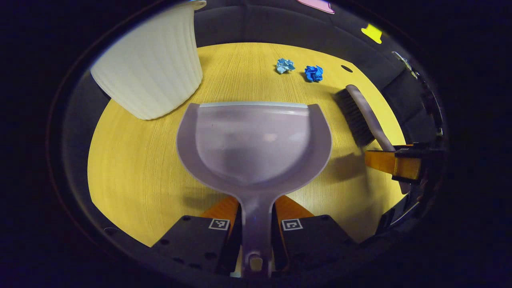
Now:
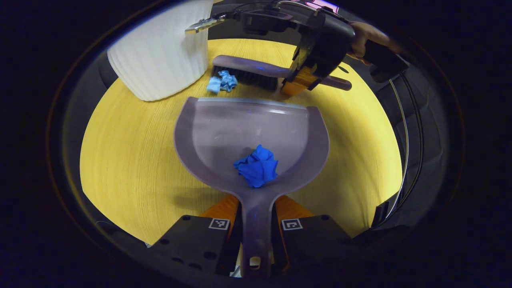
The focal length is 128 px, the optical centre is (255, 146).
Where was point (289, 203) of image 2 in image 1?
on the gripper
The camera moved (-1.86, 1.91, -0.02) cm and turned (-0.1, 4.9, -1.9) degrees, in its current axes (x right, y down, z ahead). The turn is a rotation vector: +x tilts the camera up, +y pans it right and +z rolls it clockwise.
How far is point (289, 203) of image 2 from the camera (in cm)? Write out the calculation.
In image 1: it moves with the camera, so can't triangulate
Depth by eye ~ 9.8 cm
